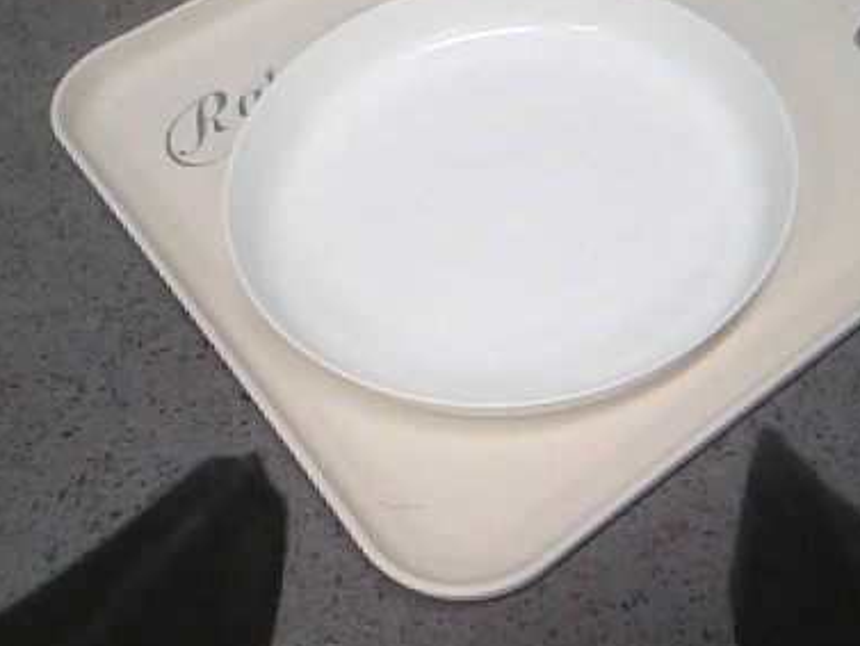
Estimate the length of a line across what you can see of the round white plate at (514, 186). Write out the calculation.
Real span: about 18.2 cm
Edge pixels: (226, 194), (794, 194)
Span in pixels = 794 - 226 = 568 px
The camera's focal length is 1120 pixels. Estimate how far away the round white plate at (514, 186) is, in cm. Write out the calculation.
Depth = focal length * real span / span in pixels = 1120 * 18.2 / 568 = 35.9 cm
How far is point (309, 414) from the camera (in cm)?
33.3
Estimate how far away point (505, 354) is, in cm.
33.8
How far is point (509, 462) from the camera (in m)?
0.32
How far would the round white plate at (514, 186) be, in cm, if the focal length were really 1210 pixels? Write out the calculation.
Depth = focal length * real span / span in pixels = 1210 * 18.2 / 568 = 38.8 cm
